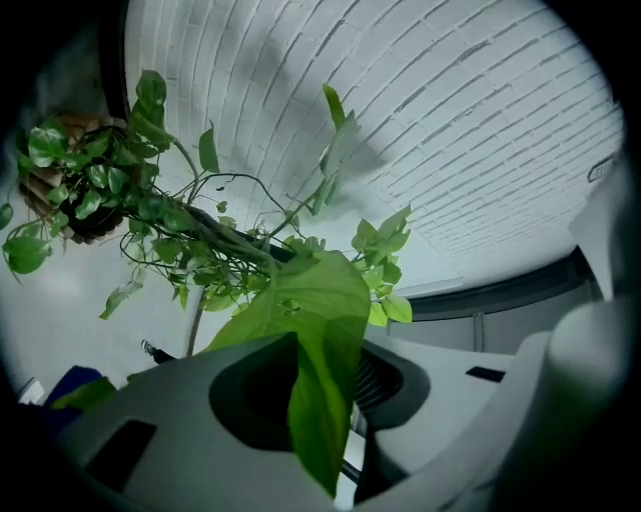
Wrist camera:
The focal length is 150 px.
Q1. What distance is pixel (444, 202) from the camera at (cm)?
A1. 54.8 centimeters

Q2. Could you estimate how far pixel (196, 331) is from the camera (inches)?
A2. 122.7 inches

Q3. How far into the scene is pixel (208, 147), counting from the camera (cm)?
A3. 33.0 centimeters

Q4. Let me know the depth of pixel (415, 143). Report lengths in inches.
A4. 14.7 inches

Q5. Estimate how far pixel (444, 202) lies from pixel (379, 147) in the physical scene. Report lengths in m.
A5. 0.405 meters

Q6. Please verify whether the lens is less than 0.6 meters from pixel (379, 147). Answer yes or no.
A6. Yes

